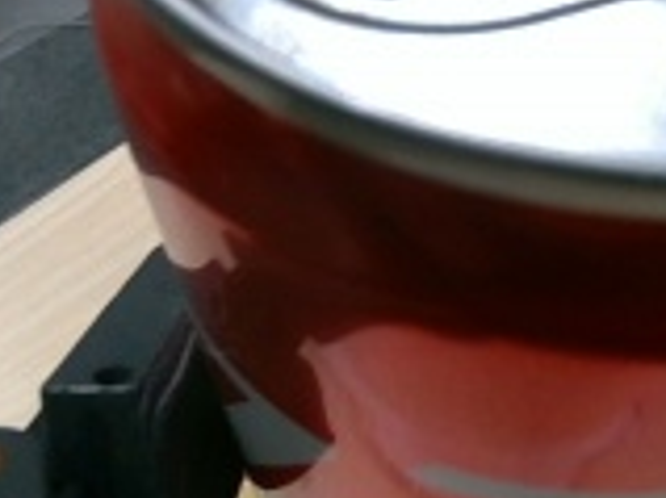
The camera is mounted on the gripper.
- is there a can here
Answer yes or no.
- Yes.
